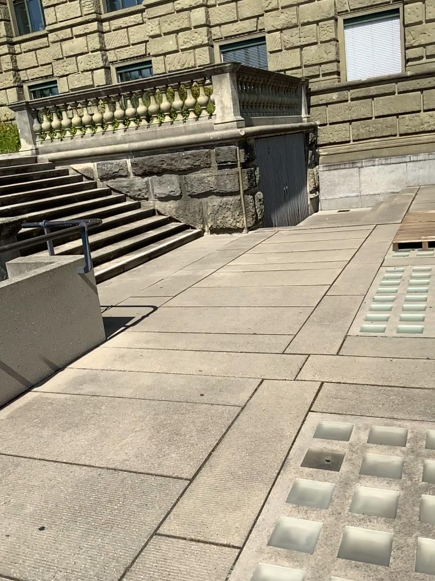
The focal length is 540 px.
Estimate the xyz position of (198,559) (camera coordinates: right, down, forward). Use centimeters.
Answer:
(-7, 102, 202)

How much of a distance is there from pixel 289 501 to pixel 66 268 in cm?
281

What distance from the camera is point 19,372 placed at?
12.4ft

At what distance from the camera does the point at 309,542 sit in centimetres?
203

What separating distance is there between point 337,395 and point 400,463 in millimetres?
775

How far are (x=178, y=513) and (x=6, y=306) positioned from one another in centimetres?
206

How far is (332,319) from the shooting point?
4.47 m

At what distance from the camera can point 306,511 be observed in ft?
7.22

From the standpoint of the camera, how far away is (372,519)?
7.00 feet

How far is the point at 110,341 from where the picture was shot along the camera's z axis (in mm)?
4585

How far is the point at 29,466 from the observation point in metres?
2.84

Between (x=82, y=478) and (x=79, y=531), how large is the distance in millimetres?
411

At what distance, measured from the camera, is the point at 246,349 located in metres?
4.08

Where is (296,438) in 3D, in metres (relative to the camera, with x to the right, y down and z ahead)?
(0.41, 0.76, 2.76)

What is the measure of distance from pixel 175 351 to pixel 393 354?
1.62 m

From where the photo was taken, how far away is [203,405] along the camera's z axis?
328 centimetres

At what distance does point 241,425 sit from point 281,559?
1.05 meters

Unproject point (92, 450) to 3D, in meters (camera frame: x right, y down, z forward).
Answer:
(-0.68, 0.87, 2.91)
